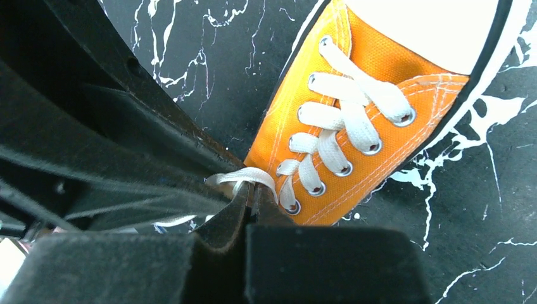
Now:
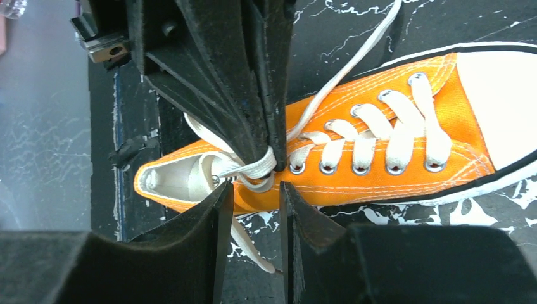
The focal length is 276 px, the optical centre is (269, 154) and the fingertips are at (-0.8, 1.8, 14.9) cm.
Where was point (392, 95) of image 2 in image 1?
[318, 79]
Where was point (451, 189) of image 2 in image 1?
[442, 121]
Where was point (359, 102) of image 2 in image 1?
[299, 104]
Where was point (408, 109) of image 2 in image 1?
[339, 86]
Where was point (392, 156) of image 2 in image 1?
[359, 141]
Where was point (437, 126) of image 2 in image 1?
[374, 82]
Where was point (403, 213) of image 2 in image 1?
[425, 155]
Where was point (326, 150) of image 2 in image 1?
[302, 176]
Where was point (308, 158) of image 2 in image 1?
[296, 193]
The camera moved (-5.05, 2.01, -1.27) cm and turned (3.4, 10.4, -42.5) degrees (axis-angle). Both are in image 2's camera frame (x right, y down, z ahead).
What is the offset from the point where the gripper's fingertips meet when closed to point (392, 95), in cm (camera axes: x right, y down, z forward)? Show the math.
Match in image 1: (318, 79)
Lens distortion: small
With the camera's turn undone = (318, 79) rotated by (-3.4, -10.4, 42.5) degrees = (302, 130)
Shift in x = 302 - 392 = -90 px
Pixels from centre = 302 - 269 = 33 px
Depth = (focal length * move right - pixels from centre * move ahead) / shift = (276 * (-5.05) - 33 * (-1.27)) / (-90) = (-1393.8 - (-41.91)) / (-90) = -1351.89 / (-90) = 15.0 cm
Right of the camera = (x - centre x) * depth / focal length = (392 - 269) * 15.0 / 276 = 6.7 cm
Down from the camera = (y - centre y) * depth / focal length = (95 - 154) * 15.0 / 276 = -3.2 cm
From the fingertips = (right, down, depth) - fingertips = (6.7, -3.2, 15.0) - (-0.8, 1.8, 14.9) = (7.5, -5.0, 0.1) cm
Between the fingers? no
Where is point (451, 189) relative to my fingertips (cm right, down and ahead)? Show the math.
Match in image 1: (442, 121)
Lens distortion: small
With the camera's turn undone = (442, 121) rotated by (-3.4, -10.4, 42.5) degrees = (357, 237)
Shift in x = 357 - 451 = -94 px
Pixels from centre = 357 - 269 = 88 px
Depth = (focal length * move right - pixels from centre * move ahead) / shift = (276 * (-5.05) - 88 * (-1.27)) / (-94) = (-1393.8 - (-111.76)) / (-94) = -1282.04 / (-94) = 13.6 cm
Right of the camera = (x - centre x) * depth / focal length = (451 - 269) * 13.6 / 276 = 9.0 cm
Down from the camera = (y - centre y) * depth / focal length = (189 - 154) * 13.6 / 276 = 1.7 cm
From the fingertips = (right, down, depth) - fingertips = (9.0, 1.7, 13.6) - (-0.8, 1.8, 14.9) = (9.8, -0.1, -1.3) cm
Between the fingers? no
